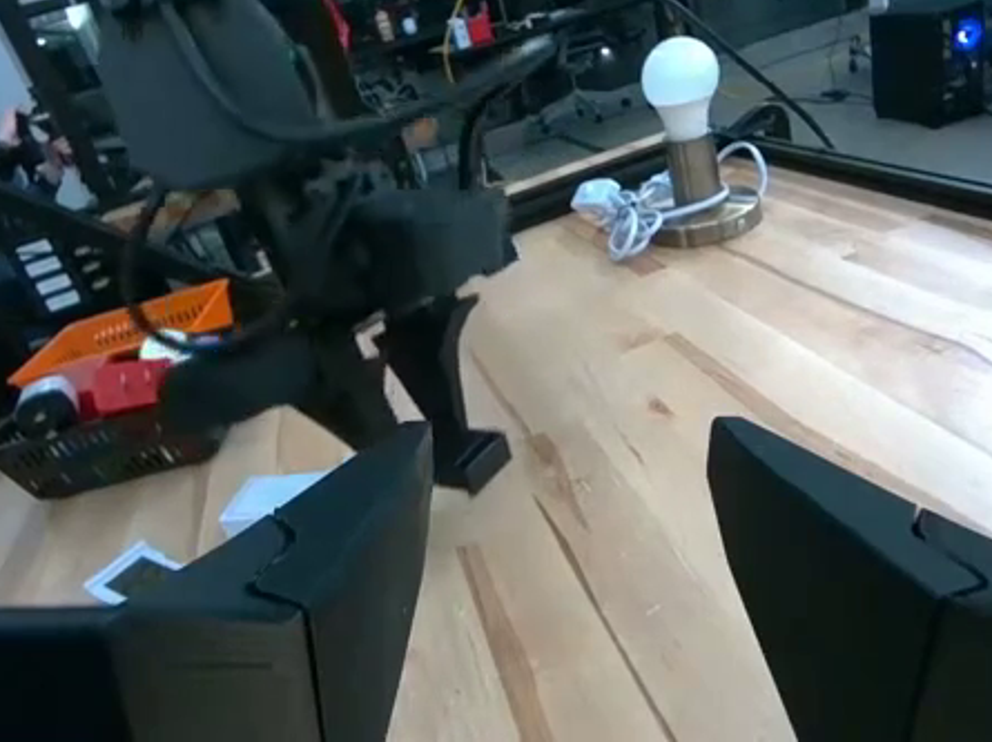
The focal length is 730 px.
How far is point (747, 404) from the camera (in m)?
0.38
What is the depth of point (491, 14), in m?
3.88
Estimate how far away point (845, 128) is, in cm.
348.0
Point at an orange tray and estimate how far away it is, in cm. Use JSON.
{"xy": [192, 310], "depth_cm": 62.5}
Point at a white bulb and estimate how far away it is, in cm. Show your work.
Position in the image: (683, 65)
Endpoints: (681, 36), (681, 141)
Size in the image = 141 − 36 = 105 px
Actual size ≈ 8.2 cm
Depth = focal length × actual size ÷ size in the image = 730 × 8.2 ÷ 105 = 57.0 cm
